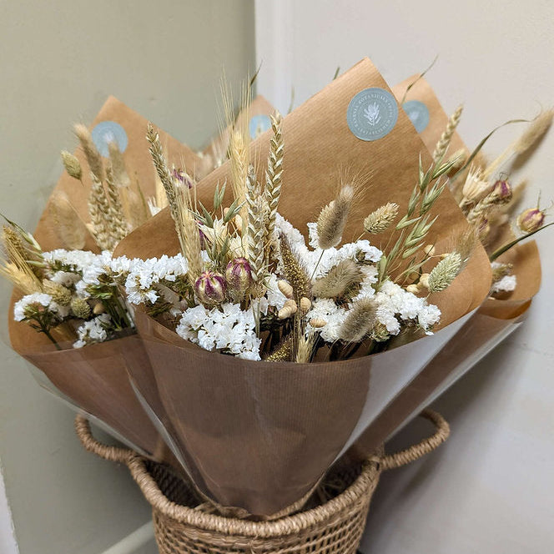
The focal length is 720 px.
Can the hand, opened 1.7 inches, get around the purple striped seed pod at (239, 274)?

Yes

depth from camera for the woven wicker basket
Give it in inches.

23 inches

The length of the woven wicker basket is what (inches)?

12 inches

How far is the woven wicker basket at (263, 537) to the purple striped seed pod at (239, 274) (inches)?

9 inches

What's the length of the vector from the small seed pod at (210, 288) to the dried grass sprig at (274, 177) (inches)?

3 inches

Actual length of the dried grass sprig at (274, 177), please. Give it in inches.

4 inches

